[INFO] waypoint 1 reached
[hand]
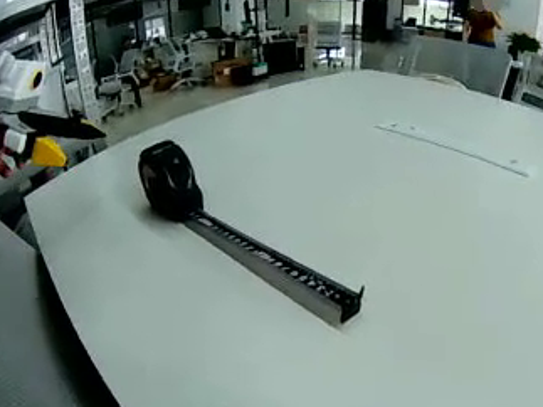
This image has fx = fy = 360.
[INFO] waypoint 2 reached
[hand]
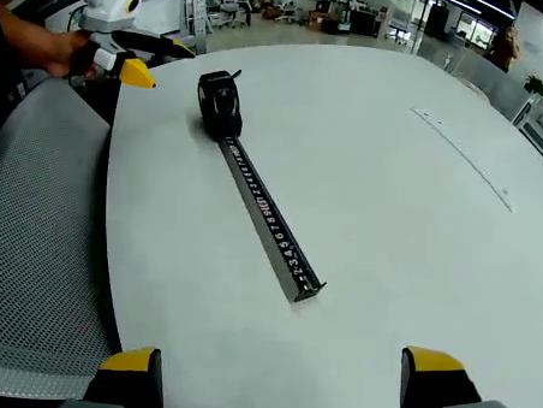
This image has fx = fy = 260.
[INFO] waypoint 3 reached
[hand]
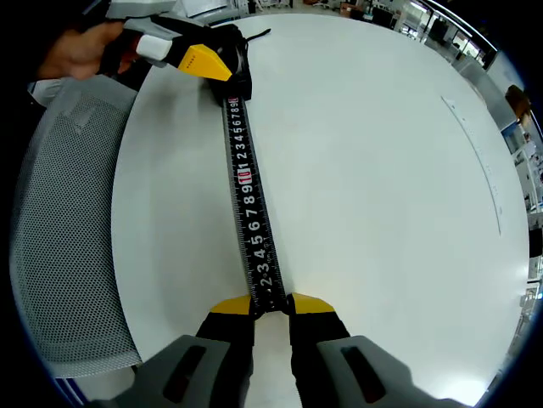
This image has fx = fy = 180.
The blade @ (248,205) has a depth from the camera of 0.13 m.
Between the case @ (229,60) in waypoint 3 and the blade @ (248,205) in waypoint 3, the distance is 0.15 m.
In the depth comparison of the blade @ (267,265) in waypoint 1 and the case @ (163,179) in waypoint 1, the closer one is the blade.
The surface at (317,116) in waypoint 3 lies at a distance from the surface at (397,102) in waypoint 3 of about 0.14 m.
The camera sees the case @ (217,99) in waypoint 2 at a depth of 0.31 m.
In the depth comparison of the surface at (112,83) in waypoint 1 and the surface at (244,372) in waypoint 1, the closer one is the surface at (244,372) in waypoint 1.
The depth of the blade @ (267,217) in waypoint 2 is 0.25 m.
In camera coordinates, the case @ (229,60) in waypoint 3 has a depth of 0.13 m.
